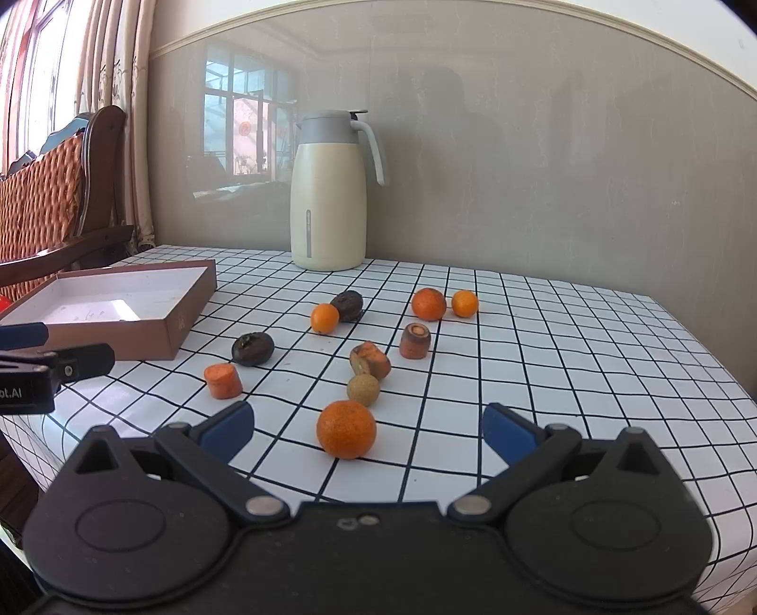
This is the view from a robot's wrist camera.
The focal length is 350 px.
After swapping the positions of the orange carrot stub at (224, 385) and the small orange at (345, 428) in an editor, which side of the small orange at (345, 428) is the orange carrot stub on, left or right?
Right

If a detector's box for the small orange at (345, 428) landed squarely on the orange carrot stub, is the box displaced to the left or right of where it belongs?
Left

Going by the picture, should the dark round fruit at (253, 349) be shifted right or left to make it less off-centre?
Right

After a vertical flip (top swapped with bottom), which half of the image would the dark round fruit at (253, 349) be in, right or left?
Left

